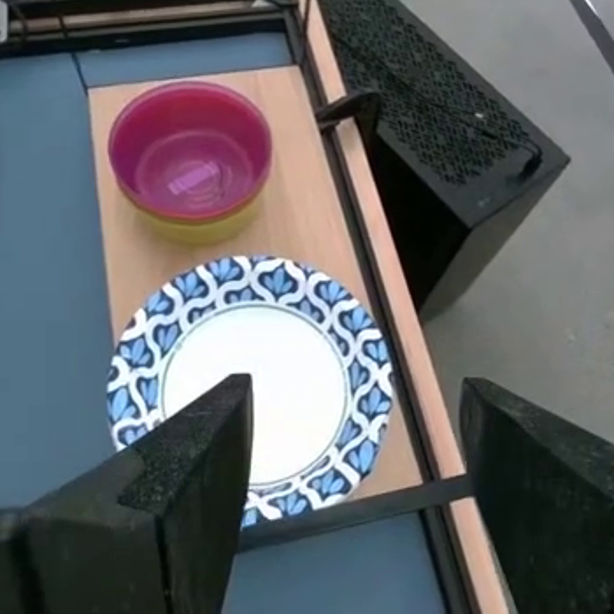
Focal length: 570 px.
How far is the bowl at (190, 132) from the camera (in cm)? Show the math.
Actual size ≈ 12.7 cm
Edges: (190, 81), (190, 242)
Apparent size = 242 - 81 = 161 px
Depth = focal length · actual size / apparent size = 570 · 12.7 / 161 = 45.0 cm
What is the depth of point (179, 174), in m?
0.45
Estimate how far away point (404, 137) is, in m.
0.90
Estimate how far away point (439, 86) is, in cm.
94.9
